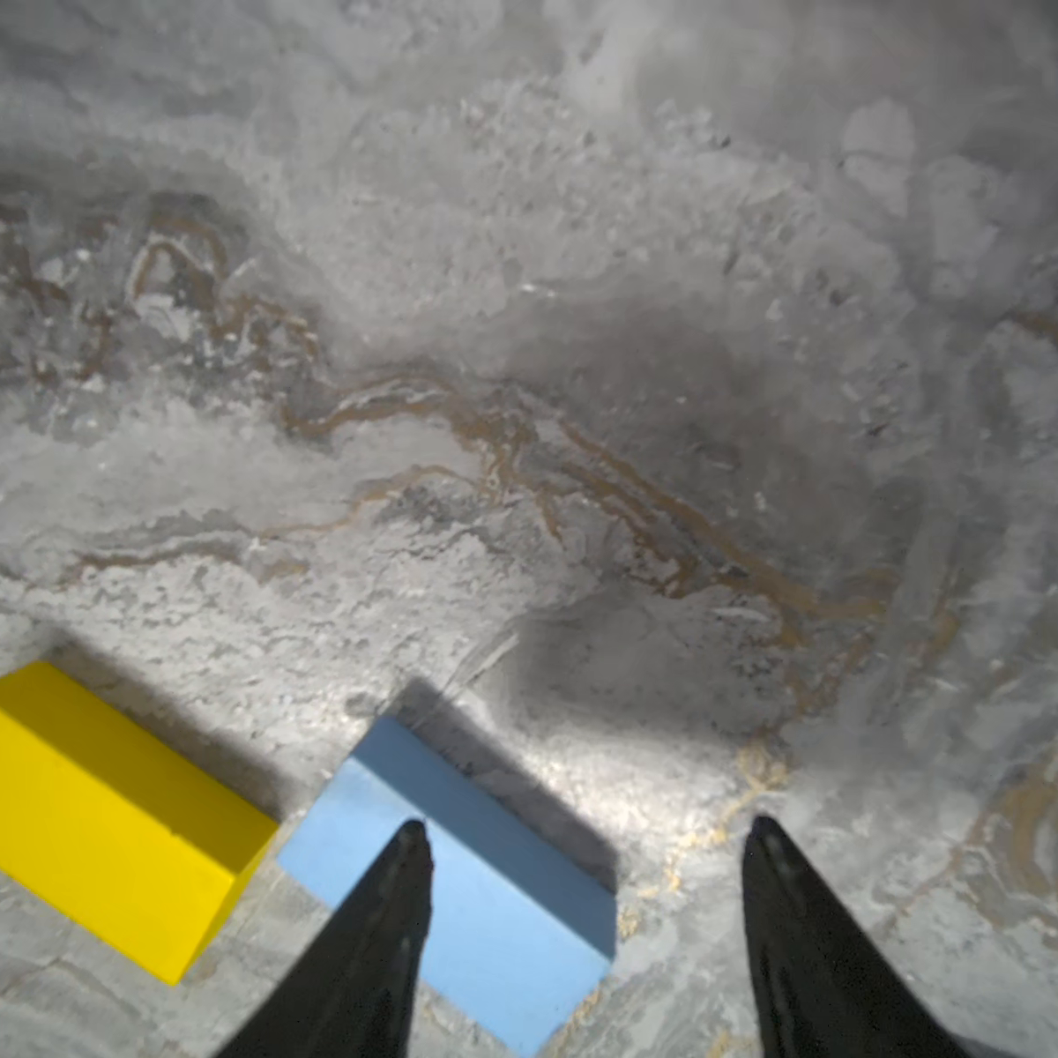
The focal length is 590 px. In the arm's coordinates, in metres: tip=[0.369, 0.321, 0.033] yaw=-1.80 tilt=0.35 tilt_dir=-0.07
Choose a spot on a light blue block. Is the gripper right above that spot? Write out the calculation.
Light blue block: pixel (495, 924)
Where the gripper would land: (606, 775)
Gap right in the picture ≈ -0.019 m
Gap up in the picture ≈ -0.020 m
Picture right, in the arm's axes = (cos(yaw), sin(yaw)) = (cos(-1.80), sin(-1.80)) = (-0.227, -0.974)
Picture up, in the arm's axes = (-sin(yaw), cos(yaw)) = (0.974, -0.227)
Move = gap right × picture right + gap up × picture up = -0.019 × (-0.227, -0.974) + (-0.020) × (0.974, -0.227) = (-0.015, 0.023) m
Target = tip + move = (0.369, 0.321) + (-0.015, 0.023) = (0.354, 0.344) m
Distance to move = √((-0.015)² + 0.023²) = 0.027 m
Lined up (within 0.02 m)? 0.027 ≥ 0.02, so no
